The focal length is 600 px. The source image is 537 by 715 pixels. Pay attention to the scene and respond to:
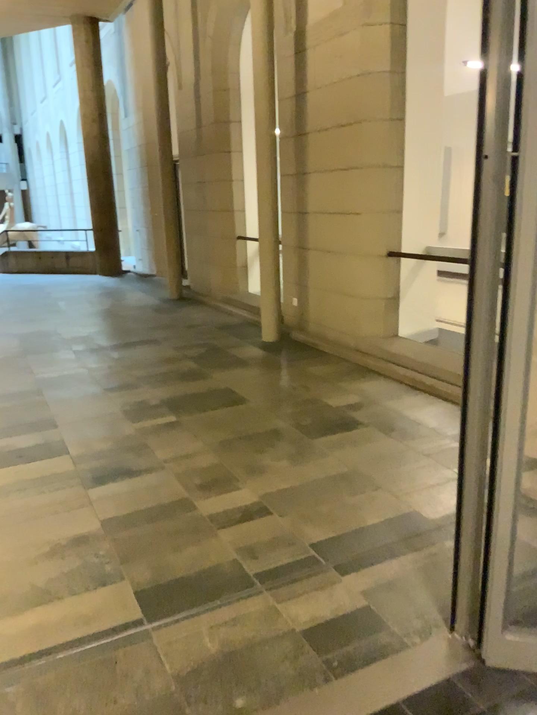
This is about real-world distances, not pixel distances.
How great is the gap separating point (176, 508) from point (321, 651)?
1174 mm

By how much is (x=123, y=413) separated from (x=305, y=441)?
4.50 feet

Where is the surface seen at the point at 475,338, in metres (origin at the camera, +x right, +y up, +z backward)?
(0.61, 0.03, -1.76)

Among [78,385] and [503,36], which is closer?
[503,36]

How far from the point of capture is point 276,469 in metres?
3.33

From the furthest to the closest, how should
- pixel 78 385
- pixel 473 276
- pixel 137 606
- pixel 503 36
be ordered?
pixel 78 385, pixel 137 606, pixel 473 276, pixel 503 36

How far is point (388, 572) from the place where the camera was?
2.39 m

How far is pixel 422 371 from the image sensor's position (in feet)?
15.5

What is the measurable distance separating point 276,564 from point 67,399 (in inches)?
105

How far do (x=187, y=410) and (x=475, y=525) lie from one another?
8.59 feet

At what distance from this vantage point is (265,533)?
270 cm

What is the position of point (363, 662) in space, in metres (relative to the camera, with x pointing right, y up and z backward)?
(0.31, -1.01, -1.93)

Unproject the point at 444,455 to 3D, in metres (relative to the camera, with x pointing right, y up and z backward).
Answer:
(1.03, -0.61, -3.47)

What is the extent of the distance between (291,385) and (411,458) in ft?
4.71

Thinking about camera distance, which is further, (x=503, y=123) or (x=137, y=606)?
(x=137, y=606)

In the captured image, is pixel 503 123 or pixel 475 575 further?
pixel 475 575

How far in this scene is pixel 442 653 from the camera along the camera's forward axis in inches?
77.2

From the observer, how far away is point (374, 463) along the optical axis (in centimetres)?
336

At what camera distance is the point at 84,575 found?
244 cm

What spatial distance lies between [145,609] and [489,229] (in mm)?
1775

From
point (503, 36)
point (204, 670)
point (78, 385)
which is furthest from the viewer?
point (78, 385)

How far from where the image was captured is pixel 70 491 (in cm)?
315

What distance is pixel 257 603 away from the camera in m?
2.23
